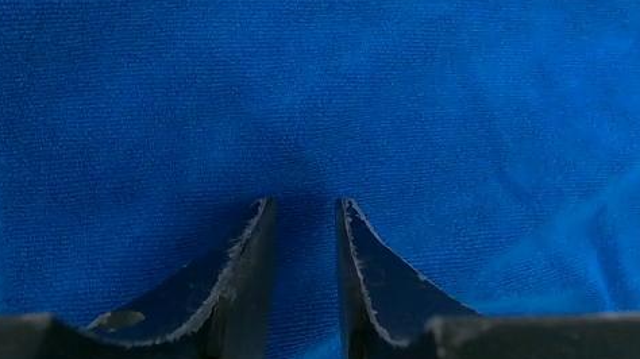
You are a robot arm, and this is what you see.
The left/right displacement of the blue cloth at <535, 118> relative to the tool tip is 3.1 in to the right.
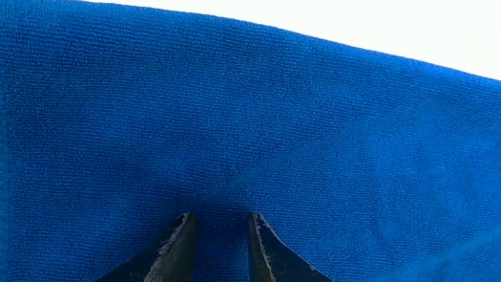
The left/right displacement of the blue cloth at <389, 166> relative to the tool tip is 3.0 in to the right.
